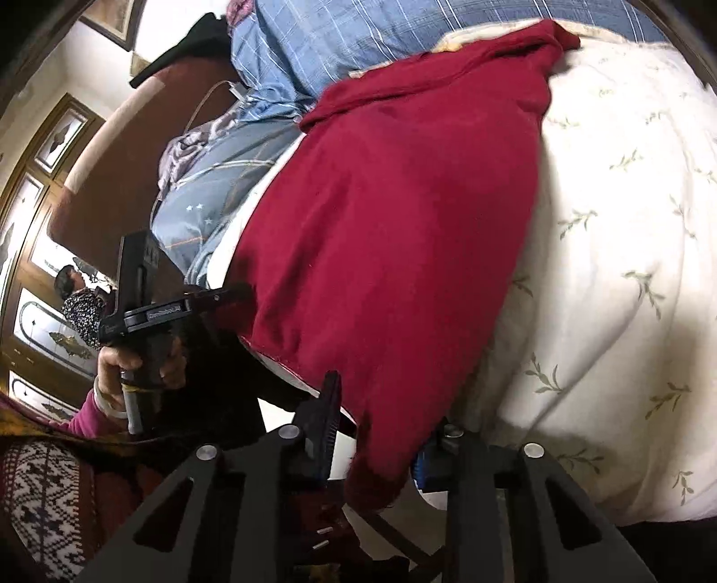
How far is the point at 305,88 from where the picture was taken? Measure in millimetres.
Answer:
about 508 millimetres
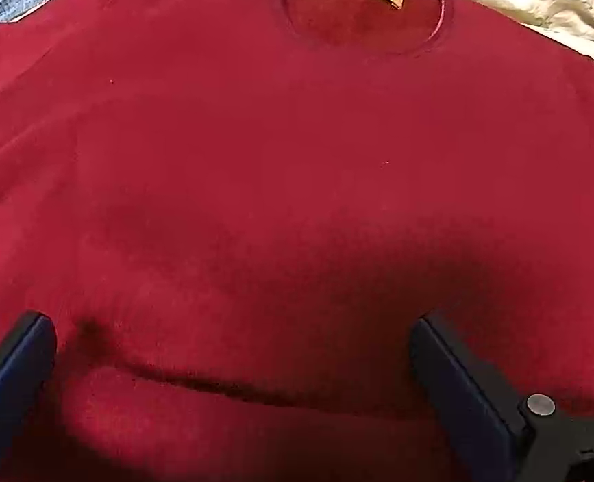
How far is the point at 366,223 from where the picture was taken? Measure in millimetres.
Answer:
about 145 millimetres
